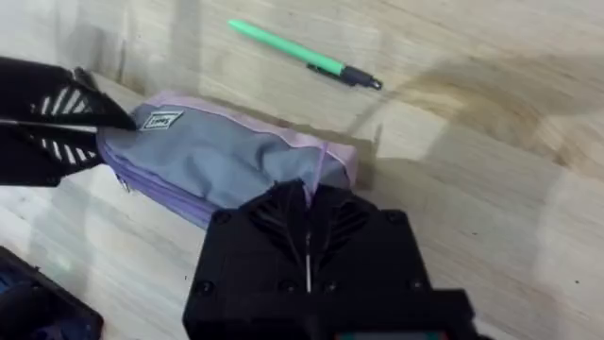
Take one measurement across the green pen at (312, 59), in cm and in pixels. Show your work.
Physical size ≈ 14.3 cm
Edge pixels: (231, 26), (380, 88)
Size in the image = √((380 − 231)² + (88 − 26)²) = 161 px
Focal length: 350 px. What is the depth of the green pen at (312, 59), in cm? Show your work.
Distance from the camera = focal length × physical size ÷ size in the image = 350 × 14.3 ÷ 161 = 31.1 cm
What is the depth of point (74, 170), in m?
0.26
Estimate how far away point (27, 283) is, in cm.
44.9
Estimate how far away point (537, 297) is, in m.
0.27
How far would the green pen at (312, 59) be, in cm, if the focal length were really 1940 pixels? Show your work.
Distance from the camera = focal length × physical size ÷ size in the image = 1940 × 14.3 ÷ 161 = 172.3 cm
